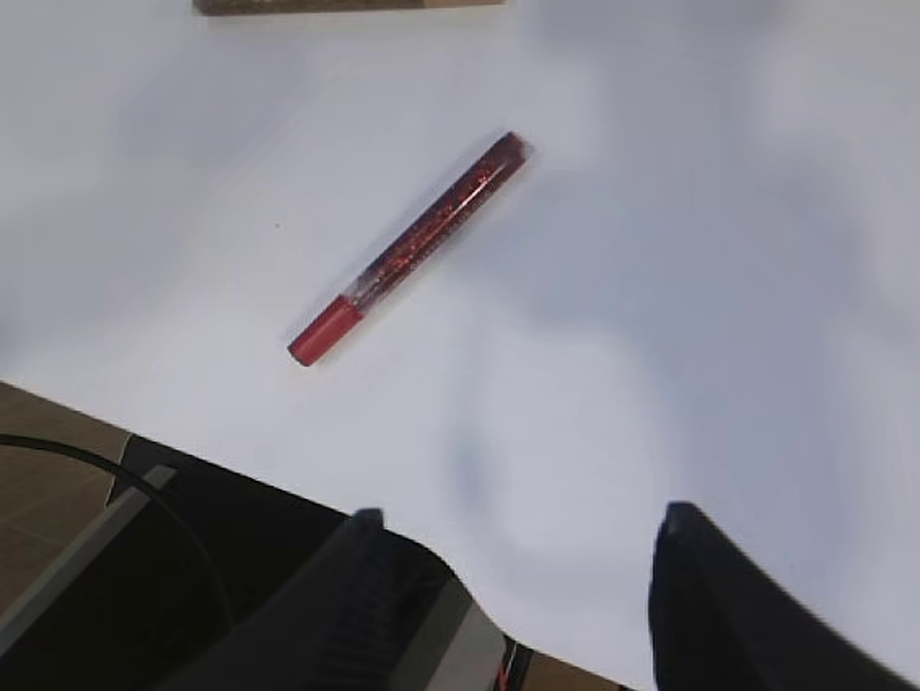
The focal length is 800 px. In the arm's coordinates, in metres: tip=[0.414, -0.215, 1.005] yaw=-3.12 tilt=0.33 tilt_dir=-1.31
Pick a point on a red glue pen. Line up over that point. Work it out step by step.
Red glue pen: at (417, 246)
Spot straight below the gripper: (550, 367)
Gap right in the picture: about -0.055 m
Gap up in the picture: about 0.051 m
Picture right, in the arm's axes = (cos(yaw), sin(yaw)) = (cos(-3.12), sin(-3.12)) = (-1.000, -0.022)
Picture up, in the arm's axes = (-sin(yaw), cos(yaw)) = (0.022, -1.000)
Move = gap right * picture right + gap up * picture up = -0.055 * (-1.000, -0.022) + 0.051 * (0.022, -1.000) = (0.056, -0.050) m
New position = tip + move = (0.414, -0.215) + (0.056, -0.050) = (0.470, -0.265) m
Distance to move = sqrt(0.056^2 + (-0.050)^2) = 0.075 m
Lined up before the move (within 0.02 m)? 0.075 >= 0.02, so no
